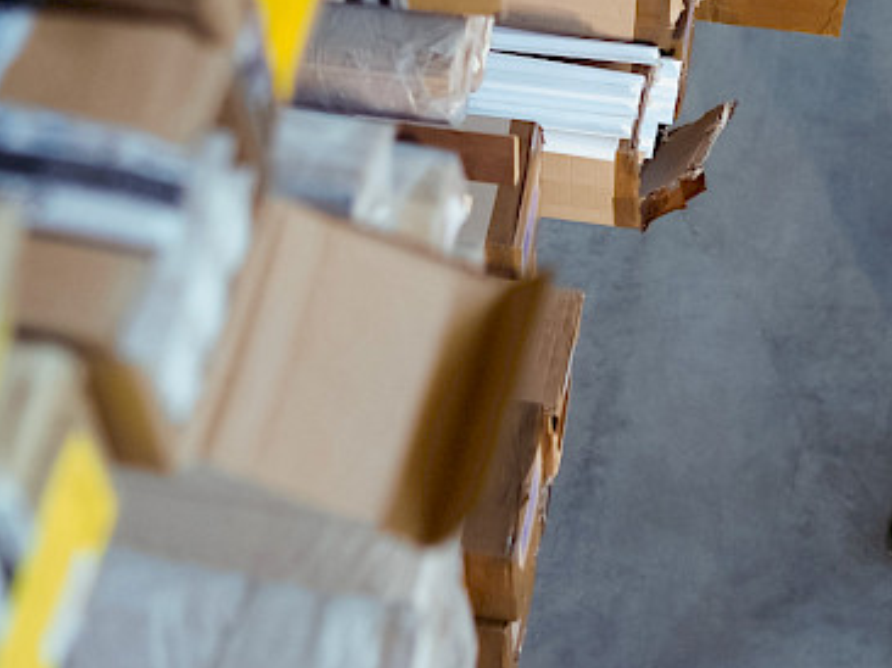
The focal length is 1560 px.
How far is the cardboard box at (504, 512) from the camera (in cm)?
256.3
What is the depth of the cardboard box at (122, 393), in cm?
123.4
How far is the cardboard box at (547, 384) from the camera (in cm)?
298.8
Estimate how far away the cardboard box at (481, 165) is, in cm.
284.2
